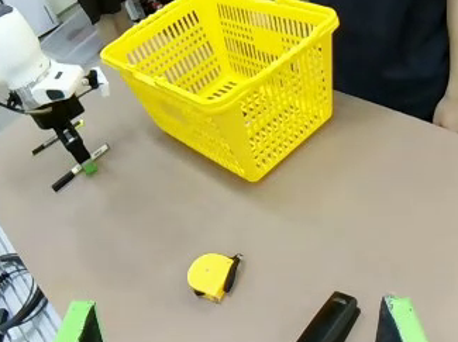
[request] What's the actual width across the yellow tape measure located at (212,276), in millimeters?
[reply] About 63 mm, judging by the image.
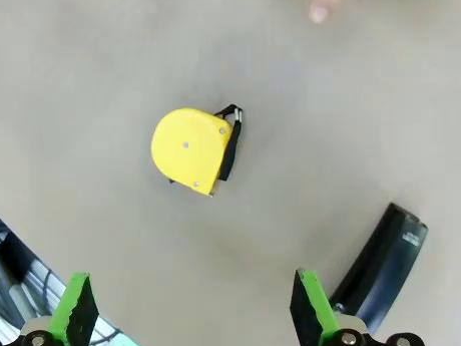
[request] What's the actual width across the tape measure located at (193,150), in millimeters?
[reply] About 64 mm, judging by the image.
